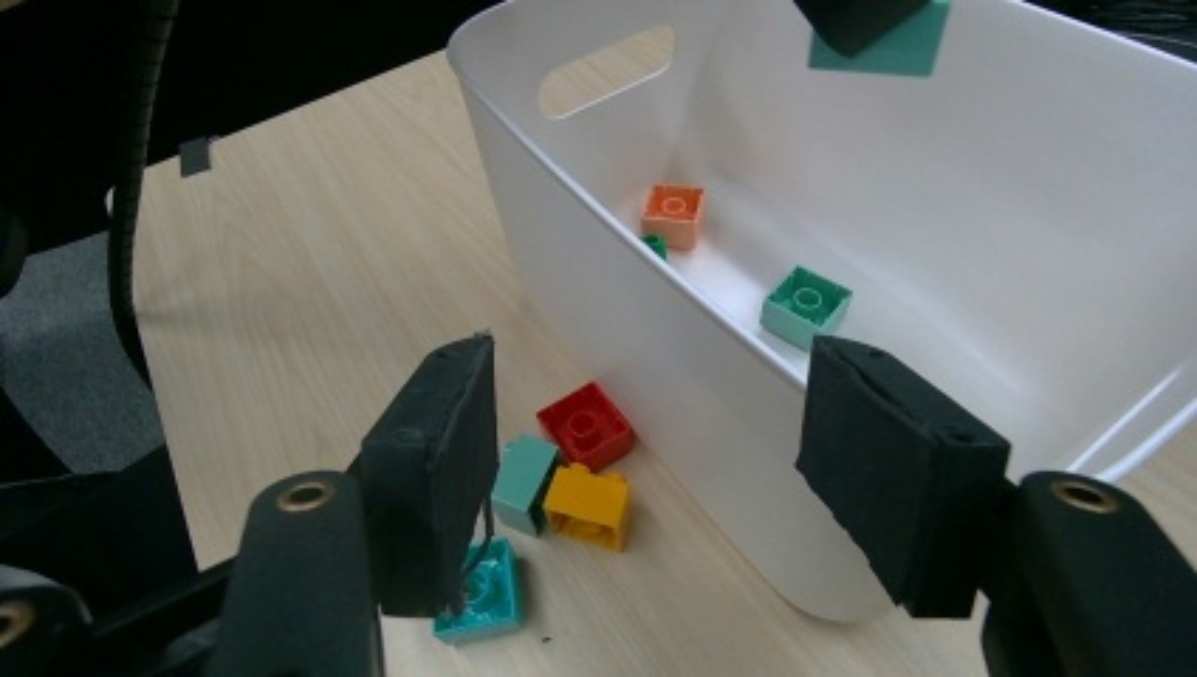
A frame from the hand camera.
> Judging by the image, how wide do you think the teal block at (803,308) is?
(A) 0.03m
(B) 0.07m
(C) 0.14m
(D) 0.02m
A
